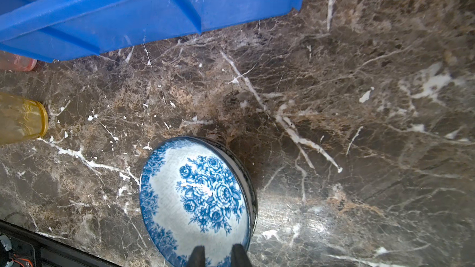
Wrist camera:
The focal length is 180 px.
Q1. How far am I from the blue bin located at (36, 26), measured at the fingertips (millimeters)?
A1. 237

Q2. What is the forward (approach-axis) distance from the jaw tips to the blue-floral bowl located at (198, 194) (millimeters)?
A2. 98

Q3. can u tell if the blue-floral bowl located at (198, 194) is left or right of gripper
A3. left

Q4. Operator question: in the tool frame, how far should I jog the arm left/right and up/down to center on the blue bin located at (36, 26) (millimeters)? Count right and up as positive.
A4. (-162, 110)

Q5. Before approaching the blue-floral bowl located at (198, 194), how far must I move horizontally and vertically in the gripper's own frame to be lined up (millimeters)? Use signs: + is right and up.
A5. (-21, -42)

